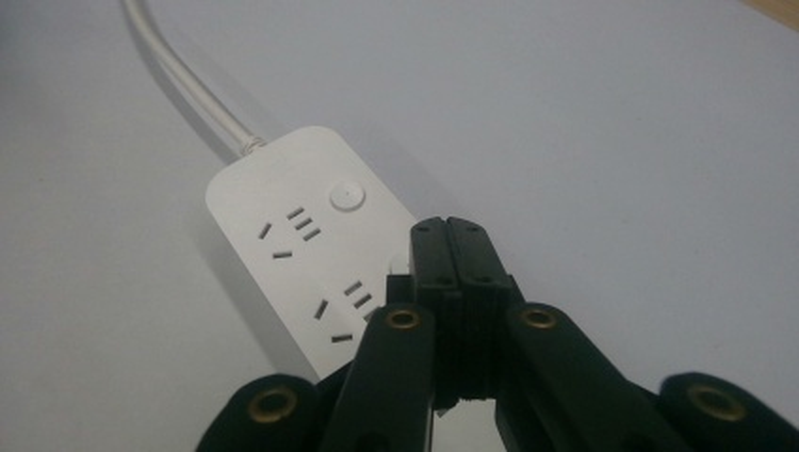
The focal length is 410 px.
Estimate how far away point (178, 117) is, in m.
0.23
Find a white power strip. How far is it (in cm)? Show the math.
Pixel: (315, 221)
Edge pixels: (259, 283), (392, 194)
Apparent span = √((392 - 259)² + (283 - 194)²) = 160 px
Actual span ≈ 6.5 cm
Depth = focal length × actual span / apparent span = 410 × 6.5 / 160 = 16.7 cm
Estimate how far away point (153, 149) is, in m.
0.22
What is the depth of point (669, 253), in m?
0.20
